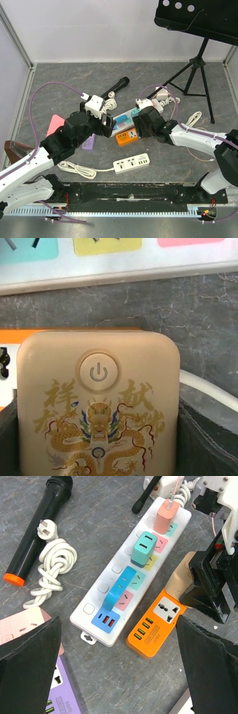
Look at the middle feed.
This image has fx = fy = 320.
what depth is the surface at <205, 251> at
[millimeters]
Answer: 161mm
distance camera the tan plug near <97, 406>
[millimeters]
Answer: 106mm
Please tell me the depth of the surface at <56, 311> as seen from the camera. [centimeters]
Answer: 19.1cm
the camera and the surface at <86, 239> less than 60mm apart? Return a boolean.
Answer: false
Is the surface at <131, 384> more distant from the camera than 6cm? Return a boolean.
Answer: true
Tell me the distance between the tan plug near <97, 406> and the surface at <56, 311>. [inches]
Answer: 4.0in
